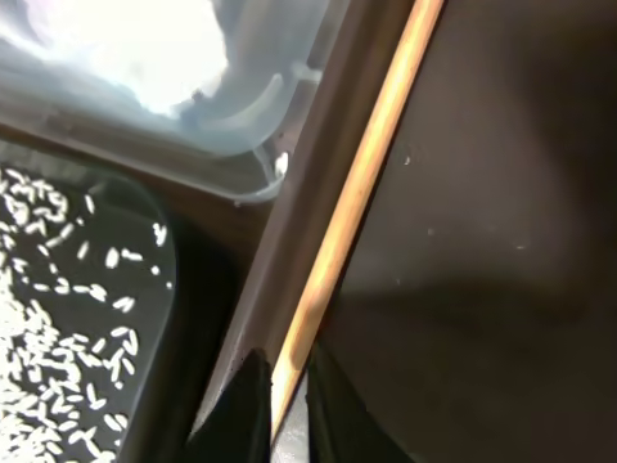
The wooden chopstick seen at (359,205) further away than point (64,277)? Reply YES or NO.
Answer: NO.
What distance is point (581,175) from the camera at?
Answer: Roughly 4.2 inches.
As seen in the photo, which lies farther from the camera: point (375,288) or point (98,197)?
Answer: Point (98,197).
